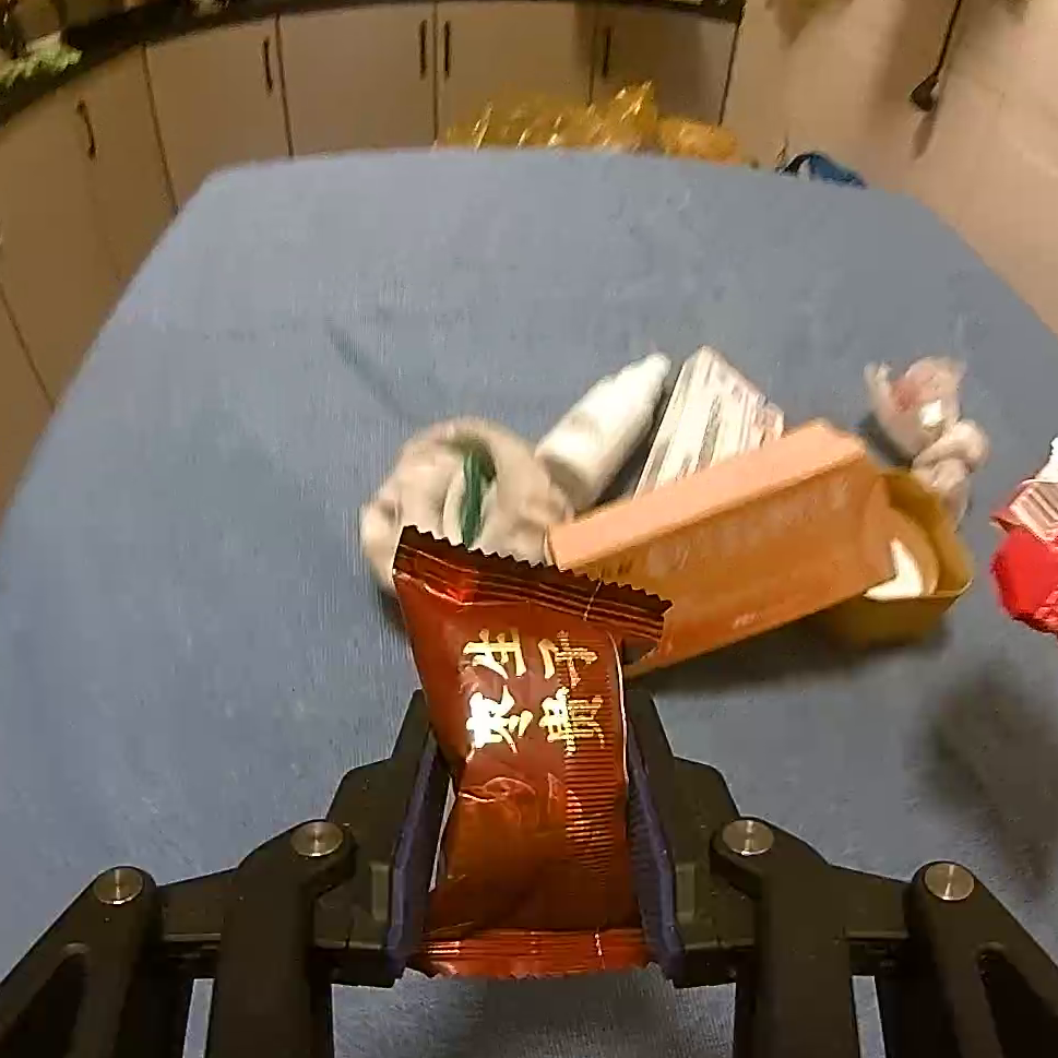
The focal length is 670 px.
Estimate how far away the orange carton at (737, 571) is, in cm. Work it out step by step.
Actual size ≈ 5.5 cm
Edges: (697, 472), (762, 632)
Apparent size = √((762 - 697)² + (632 - 472)²) = 173 px
Depth = focal length × actual size / apparent size = 670 × 5.5 / 173 = 21.3 cm
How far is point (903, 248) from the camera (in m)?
0.472
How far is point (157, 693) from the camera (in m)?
0.199
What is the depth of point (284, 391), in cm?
29.8
